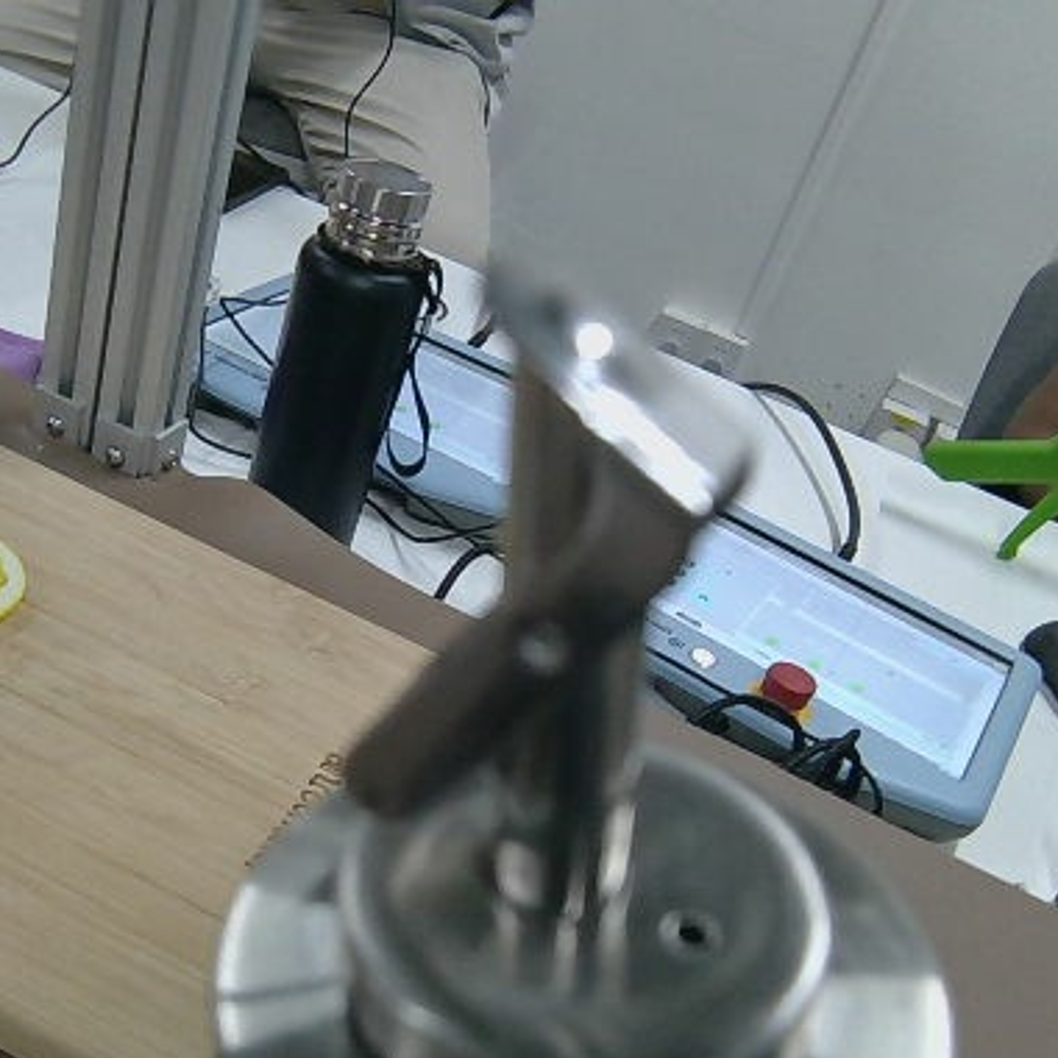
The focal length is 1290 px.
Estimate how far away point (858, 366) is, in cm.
231.1
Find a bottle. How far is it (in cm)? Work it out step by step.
Position in the image: (360, 285)
Opposite edges: (286, 329), (406, 364)
Span in pixels = √((406 - 286)² + (364 - 329)²) = 125 px
True span ≈ 6.7 cm
Distance = focal length · true span / span in pixels = 1290 · 6.7 / 125 = 69.1 cm
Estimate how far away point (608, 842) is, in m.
0.160
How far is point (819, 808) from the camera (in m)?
0.546
